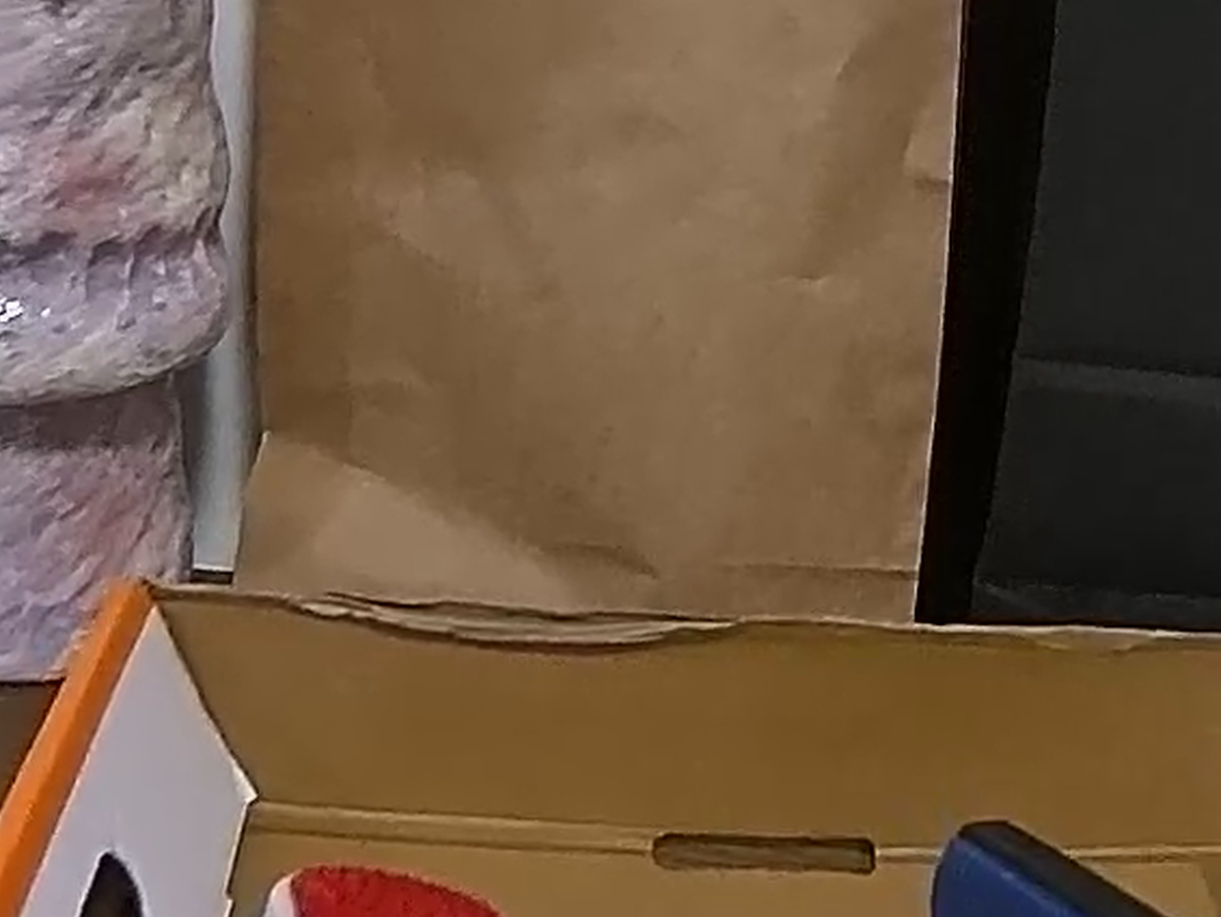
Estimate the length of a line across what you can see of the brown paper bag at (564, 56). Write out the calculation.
Physical size: about 20.9 cm
Edge pixels: (258, 39), (954, 79)
Size in the image = sqrt((954 - 258)^2 + (79 - 39)^2) = 697 px
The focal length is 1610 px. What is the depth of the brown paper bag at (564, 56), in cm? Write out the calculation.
Distance from the camera = focal length * physical size / size in the image = 1610 * 20.9 / 697 = 48.3 cm
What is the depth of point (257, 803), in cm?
41.2
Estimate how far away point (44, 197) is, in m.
0.415
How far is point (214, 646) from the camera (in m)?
0.397
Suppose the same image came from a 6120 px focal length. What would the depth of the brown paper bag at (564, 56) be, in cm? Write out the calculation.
Distance from the camera = focal length * physical size / size in the image = 6120 * 20.9 / 697 = 183.5 cm
